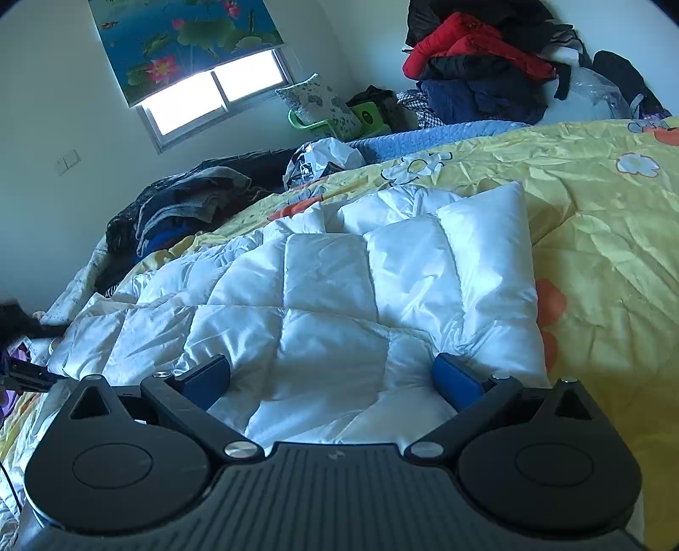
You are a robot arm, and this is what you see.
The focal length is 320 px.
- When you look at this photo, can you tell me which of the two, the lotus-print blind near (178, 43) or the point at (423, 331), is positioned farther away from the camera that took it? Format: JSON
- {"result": "lotus-print blind near (178, 43)"}
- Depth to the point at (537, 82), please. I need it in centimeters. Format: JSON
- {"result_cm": 88}
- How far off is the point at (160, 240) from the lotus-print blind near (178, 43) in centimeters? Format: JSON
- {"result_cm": 188}
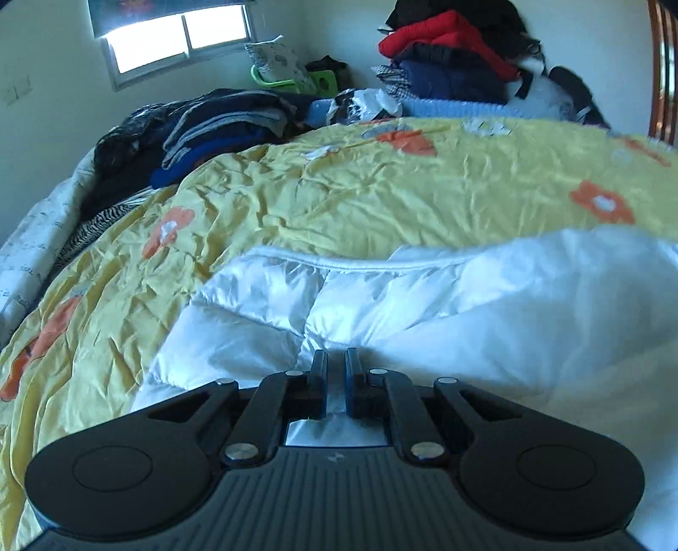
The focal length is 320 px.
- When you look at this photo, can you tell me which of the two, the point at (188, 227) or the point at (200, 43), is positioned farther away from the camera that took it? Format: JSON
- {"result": "point at (200, 43)"}
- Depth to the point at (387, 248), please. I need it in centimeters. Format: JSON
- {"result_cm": 27}
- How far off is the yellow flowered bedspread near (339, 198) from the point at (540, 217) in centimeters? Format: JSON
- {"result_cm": 22}
